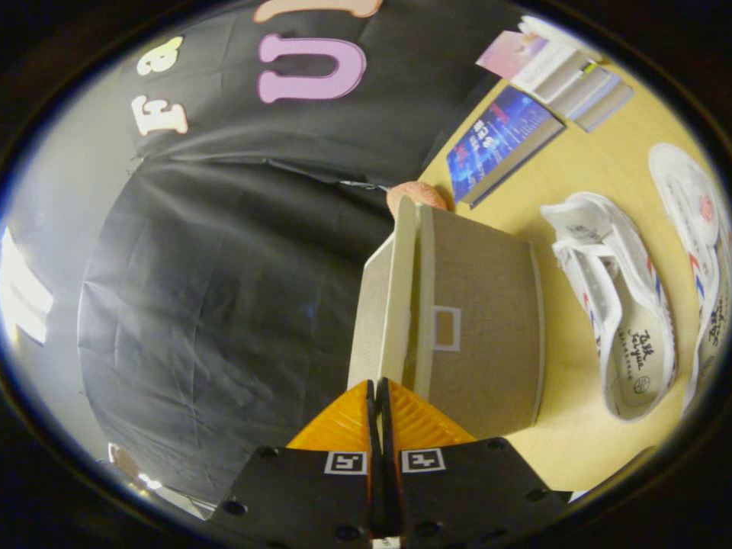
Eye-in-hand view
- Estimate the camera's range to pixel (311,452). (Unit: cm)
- About 6.1 centimeters.
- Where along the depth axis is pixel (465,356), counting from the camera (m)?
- 0.177 meters, roughly.
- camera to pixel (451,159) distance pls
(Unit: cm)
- Close to 49.3 centimeters.
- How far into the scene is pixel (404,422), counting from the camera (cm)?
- I'd say 9.0 centimeters.
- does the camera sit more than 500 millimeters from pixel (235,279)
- Yes
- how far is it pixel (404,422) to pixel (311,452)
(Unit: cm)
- About 4.6 centimeters, straight-line.
